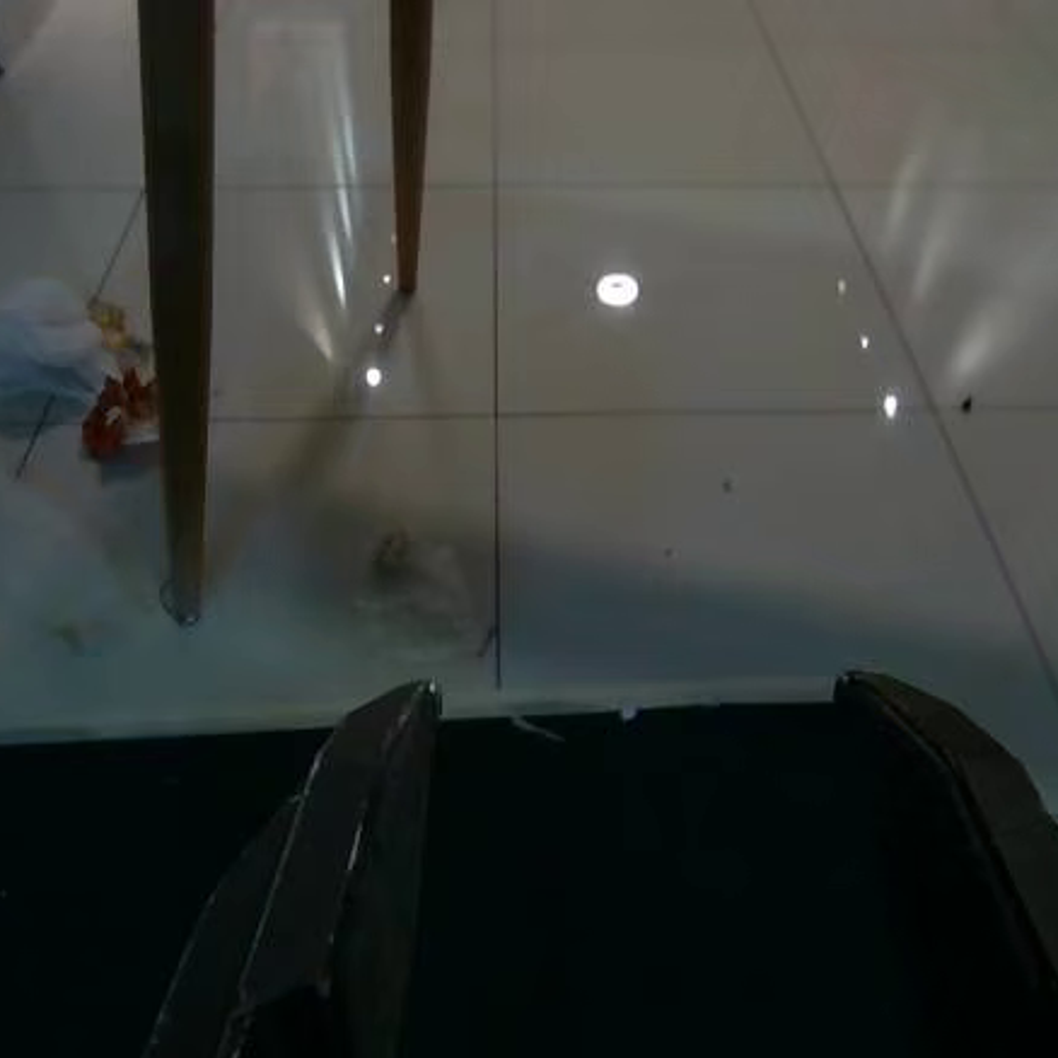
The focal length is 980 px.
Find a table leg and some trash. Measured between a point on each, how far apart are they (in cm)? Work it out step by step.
Table leg: at (175, 271), depth ≈ 69.6 cm
Trash: at (37, 344), depth ≈ 112.1 cm
Difference in the image plane ≈ 33.2 cm
Depth difference = 112.1 − 69.6 = 42.5 cm
Straight-line distance = √(difference in the image plane² + depth difference²) = √(33.2² + 42.5²) = 53.9 cm
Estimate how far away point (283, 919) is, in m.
0.07
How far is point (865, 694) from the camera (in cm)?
9.9
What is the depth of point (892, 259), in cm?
136.8
